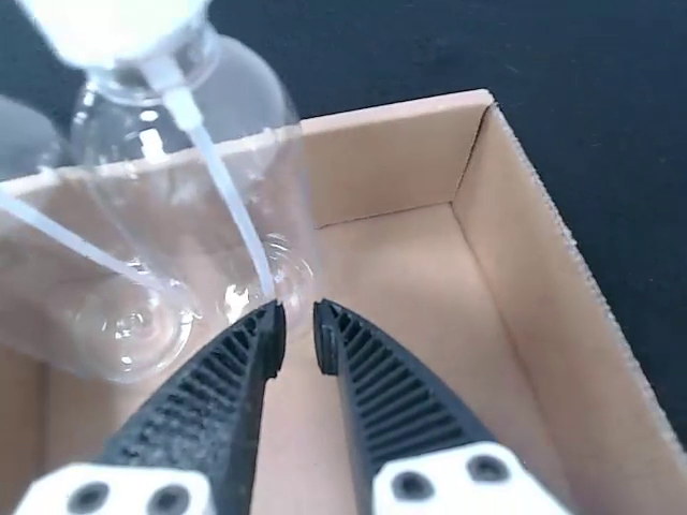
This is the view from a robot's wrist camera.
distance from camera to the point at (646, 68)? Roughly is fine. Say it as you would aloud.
two hundred eleven millimetres
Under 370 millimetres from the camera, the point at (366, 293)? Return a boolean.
true
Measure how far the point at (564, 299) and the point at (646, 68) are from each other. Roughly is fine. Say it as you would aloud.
one hundred forty-two millimetres
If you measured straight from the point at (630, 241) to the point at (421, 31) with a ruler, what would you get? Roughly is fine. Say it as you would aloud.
one hundred thirty-three millimetres
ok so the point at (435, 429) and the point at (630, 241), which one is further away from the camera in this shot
the point at (630, 241)
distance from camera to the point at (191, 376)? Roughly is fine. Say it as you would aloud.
ninety-nine millimetres
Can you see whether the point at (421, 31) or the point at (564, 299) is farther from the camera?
the point at (421, 31)
